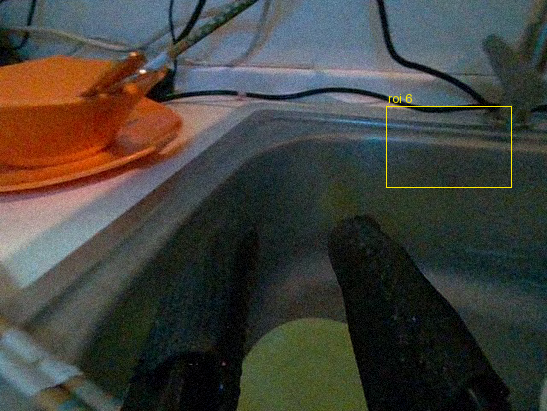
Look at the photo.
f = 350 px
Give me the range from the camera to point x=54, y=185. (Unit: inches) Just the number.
10.1
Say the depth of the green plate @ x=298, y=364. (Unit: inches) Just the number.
12.0
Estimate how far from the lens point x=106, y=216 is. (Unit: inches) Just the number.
8.6
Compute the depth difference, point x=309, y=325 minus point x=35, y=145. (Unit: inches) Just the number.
3.8
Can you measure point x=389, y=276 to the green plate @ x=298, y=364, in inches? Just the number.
10.5
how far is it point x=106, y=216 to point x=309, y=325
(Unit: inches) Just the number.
8.6
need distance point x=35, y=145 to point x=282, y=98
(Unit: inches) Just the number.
11.2
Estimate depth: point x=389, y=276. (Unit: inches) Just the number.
2.7
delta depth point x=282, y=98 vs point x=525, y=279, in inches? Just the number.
3.1
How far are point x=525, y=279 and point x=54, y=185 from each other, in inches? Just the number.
17.9
